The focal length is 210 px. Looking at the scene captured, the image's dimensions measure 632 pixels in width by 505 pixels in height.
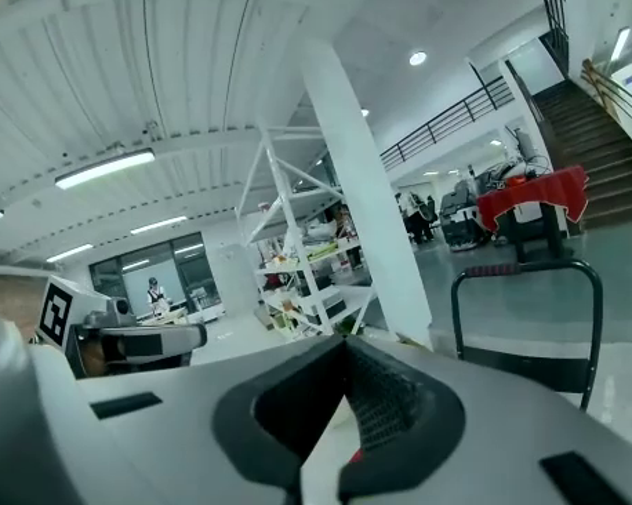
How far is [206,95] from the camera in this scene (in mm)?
1719

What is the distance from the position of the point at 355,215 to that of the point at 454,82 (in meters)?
7.317

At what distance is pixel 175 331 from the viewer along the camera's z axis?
0.591 ft

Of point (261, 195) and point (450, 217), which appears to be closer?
point (261, 195)

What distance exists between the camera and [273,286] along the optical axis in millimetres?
5914

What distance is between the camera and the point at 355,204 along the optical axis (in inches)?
52.53

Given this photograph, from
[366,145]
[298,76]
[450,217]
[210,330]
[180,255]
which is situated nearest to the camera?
[366,145]

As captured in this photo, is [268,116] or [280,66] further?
[268,116]

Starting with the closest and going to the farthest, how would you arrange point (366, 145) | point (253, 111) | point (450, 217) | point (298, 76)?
point (366, 145), point (298, 76), point (253, 111), point (450, 217)

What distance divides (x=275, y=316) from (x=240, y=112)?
2656 mm

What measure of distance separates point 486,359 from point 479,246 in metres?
2.777

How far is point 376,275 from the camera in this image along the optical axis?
136.6 centimetres

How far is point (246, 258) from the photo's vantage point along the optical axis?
5.843 m

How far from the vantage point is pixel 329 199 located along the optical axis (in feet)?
5.792

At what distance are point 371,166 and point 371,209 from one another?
11.59 inches

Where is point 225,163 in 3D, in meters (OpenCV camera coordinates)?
(-1.578, -1.486, 3.291)

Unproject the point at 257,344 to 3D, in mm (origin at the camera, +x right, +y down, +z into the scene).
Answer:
(-898, 1377, 3027)

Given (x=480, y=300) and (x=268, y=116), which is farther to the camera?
(x=268, y=116)

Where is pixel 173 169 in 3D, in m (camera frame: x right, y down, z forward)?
(-2.271, -1.249, 2.845)

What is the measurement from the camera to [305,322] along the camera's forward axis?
1557 millimetres

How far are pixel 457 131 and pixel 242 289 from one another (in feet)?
26.157

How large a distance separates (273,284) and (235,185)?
9.550 ft

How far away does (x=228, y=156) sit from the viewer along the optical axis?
3.104 meters
